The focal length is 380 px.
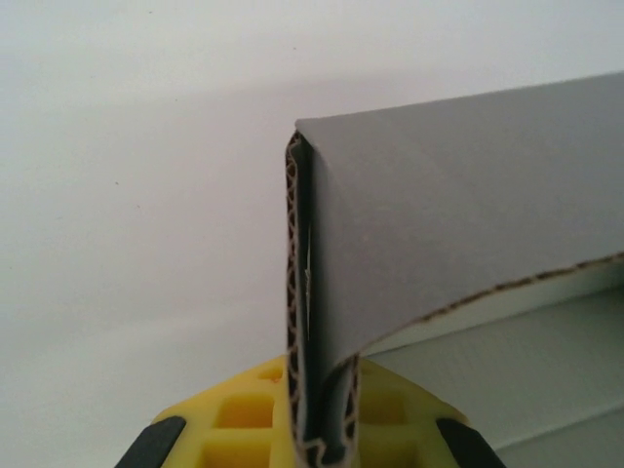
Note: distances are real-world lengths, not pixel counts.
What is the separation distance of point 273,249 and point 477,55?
292mm

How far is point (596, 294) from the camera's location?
24.7 centimetres

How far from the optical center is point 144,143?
28.7 cm

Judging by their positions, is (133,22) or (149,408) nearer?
(149,408)

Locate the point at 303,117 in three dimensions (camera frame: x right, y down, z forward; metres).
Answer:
(-0.004, -0.097, 0.317)

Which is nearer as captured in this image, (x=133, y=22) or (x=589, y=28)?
(x=133, y=22)

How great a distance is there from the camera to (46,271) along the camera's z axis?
240mm

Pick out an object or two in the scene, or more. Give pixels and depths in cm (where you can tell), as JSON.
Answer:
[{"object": "paper box", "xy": [468, 224]}, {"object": "table", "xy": [128, 245], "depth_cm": 25.5}]

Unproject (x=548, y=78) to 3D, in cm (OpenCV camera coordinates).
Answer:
(24.0, -15.6, 37.9)

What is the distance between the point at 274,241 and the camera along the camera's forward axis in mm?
270

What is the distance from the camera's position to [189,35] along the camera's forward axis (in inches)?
13.25

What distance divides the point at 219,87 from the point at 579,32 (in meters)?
0.396

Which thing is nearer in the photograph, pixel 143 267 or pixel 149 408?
pixel 149 408

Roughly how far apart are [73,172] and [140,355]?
0.141m

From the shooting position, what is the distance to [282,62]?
1.111ft

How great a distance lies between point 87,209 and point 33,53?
154mm

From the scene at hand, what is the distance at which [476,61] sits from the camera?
0.374m

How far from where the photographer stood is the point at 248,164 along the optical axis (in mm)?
292
